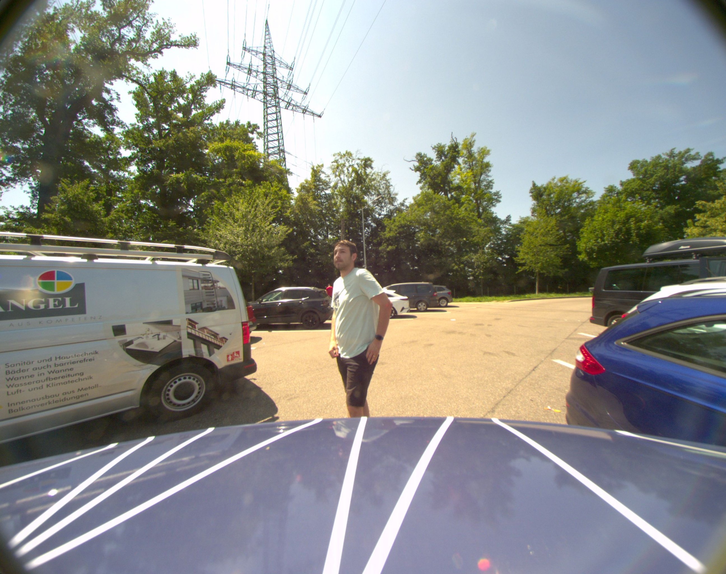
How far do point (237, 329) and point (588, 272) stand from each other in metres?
49.8

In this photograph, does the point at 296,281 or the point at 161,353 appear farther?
the point at 296,281

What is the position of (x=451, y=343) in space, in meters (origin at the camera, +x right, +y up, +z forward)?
(2.47, -1.51, 7.22)

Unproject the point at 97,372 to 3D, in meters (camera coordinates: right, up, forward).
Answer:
(-2.65, -0.81, 2.53)

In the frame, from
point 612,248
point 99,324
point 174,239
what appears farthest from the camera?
point 612,248

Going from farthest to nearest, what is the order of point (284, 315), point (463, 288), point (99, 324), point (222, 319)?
point (463, 288)
point (284, 315)
point (222, 319)
point (99, 324)

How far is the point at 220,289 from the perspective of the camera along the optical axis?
11.2 ft

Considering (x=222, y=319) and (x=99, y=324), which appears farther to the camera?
(x=222, y=319)

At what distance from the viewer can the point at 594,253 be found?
2542 centimetres

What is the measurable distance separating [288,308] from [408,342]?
4.69m

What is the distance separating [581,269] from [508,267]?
10846mm

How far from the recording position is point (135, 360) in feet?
9.00

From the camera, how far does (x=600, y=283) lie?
709 cm

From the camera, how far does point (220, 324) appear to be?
337cm

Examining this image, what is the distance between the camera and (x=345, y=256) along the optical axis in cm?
2568

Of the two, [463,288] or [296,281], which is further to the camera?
[463,288]

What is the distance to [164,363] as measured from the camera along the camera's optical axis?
2.91 metres

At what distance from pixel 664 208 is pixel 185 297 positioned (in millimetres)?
70243

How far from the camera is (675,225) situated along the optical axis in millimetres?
45495

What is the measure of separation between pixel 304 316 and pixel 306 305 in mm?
518

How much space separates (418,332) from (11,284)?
27.9 feet

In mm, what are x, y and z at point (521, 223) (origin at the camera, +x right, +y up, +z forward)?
(24840, 10479, 40225)

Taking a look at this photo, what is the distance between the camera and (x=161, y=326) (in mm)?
2920
